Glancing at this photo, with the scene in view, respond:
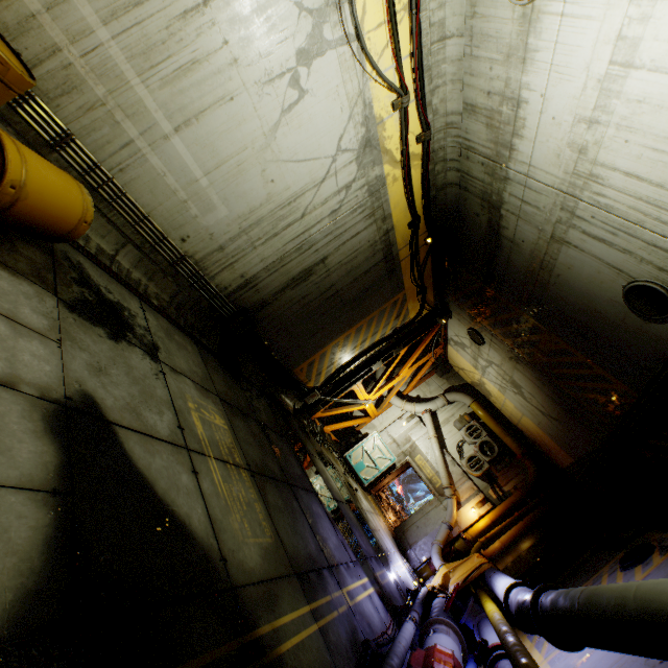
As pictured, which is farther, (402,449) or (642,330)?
(402,449)

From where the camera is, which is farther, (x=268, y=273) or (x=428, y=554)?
(x=428, y=554)

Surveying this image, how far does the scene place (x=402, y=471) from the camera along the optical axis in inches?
677

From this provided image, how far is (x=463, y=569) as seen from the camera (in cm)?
1112

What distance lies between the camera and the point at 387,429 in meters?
16.3

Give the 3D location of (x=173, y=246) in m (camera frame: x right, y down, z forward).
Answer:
(-2.84, -1.55, 5.93)

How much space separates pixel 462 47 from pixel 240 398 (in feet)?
25.7

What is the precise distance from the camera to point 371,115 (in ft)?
20.7

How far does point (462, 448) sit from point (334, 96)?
1461cm

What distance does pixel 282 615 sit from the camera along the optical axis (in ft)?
11.2

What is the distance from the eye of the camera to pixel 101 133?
4469 mm

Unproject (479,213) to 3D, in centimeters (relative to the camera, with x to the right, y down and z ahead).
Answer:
(362, -299, 830)

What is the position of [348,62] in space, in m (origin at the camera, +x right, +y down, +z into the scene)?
(0.23, -4.47, 5.49)

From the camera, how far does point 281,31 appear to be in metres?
4.77

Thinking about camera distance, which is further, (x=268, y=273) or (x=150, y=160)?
(x=268, y=273)

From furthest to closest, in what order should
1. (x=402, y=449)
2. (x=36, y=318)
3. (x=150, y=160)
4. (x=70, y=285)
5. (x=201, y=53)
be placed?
(x=402, y=449), (x=150, y=160), (x=201, y=53), (x=70, y=285), (x=36, y=318)

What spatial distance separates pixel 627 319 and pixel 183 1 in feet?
29.0

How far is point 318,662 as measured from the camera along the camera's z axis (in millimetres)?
3451

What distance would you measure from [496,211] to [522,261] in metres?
1.37

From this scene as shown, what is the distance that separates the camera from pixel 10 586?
1601mm

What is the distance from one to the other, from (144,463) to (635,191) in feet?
24.2

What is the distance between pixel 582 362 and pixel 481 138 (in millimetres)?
5961

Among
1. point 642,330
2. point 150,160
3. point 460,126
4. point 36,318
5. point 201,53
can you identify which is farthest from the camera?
point 460,126
